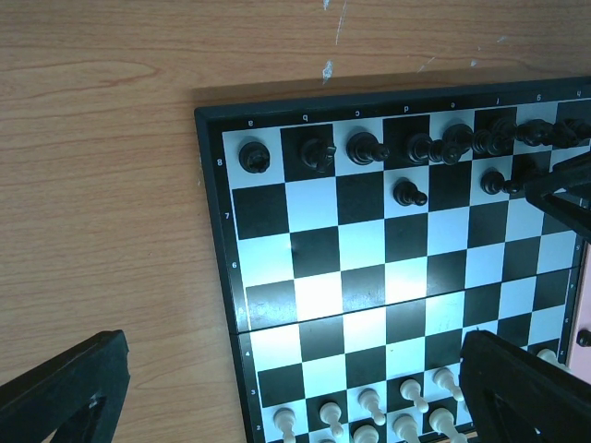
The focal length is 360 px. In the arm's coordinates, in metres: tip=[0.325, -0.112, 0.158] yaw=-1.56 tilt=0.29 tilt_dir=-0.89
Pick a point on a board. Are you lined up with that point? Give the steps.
Board: at (355, 291)
Going straight down, the gripper lands at: (246, 227)
Offset right in the picture ~ 0.072 m
Offset up in the picture ~ -0.050 m
Picture right, in the arm's axes = (cos(yaw), sin(yaw)) = (cos(-1.56), sin(-1.56)) = (0.011, -1.000)
Picture up, in the arm's axes = (-sin(yaw), cos(yaw)) = (1.000, 0.011)
Move = offset right * picture right + offset up * picture up = 0.072 * (0.011, -1.000) + (-0.050) * (1.000, 0.011) = (-0.049, -0.073) m
Target = tip + move = (0.325, -0.112) + (-0.049, -0.073) = (0.276, -0.185) m
Distance to move = sqrt((-0.049)**2 + (-0.073)**2) = 0.088 m
Lined up (within 0.02 m)? 0.088 >= 0.02, so no
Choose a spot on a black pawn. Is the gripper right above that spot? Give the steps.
Black pawn: at (407, 196)
Going straight down, the gripper lands at: (246, 227)
Offset right in the picture ~ 0.099 m
Offset up in the picture ~ 0.017 m
Picture right, in the arm's axes = (cos(yaw), sin(yaw)) = (cos(-1.56), sin(-1.56)) = (0.011, -1.000)
Picture up, in the arm's axes = (-sin(yaw), cos(yaw)) = (1.000, 0.011)
Move = offset right * picture right + offset up * picture up = 0.099 * (0.011, -1.000) + 0.017 * (1.000, 0.011) = (0.018, -0.099) m
Target = tip + move = (0.325, -0.112) + (0.018, -0.099) = (0.343, -0.211) m
Distance to move = sqrt(0.018**2 + (-0.099)**2) = 0.101 m
Lined up (within 0.02 m)? 0.101 >= 0.02, so no
